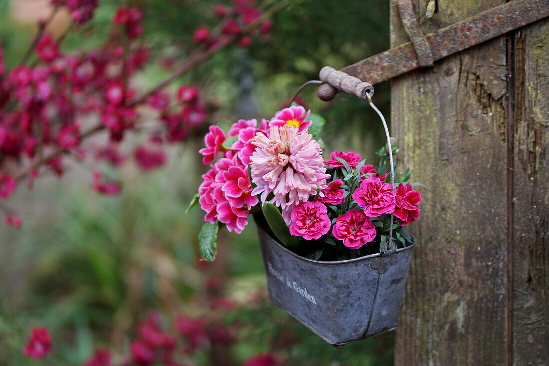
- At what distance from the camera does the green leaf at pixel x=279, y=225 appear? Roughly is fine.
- About 541mm.
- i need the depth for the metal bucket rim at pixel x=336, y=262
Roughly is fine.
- About 517mm.
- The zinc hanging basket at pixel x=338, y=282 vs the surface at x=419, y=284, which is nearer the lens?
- The zinc hanging basket at pixel x=338, y=282.
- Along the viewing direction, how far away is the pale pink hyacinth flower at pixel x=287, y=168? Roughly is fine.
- About 516mm.
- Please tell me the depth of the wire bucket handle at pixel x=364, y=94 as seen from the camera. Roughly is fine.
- About 561mm.
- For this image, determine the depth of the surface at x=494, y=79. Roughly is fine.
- About 588mm.
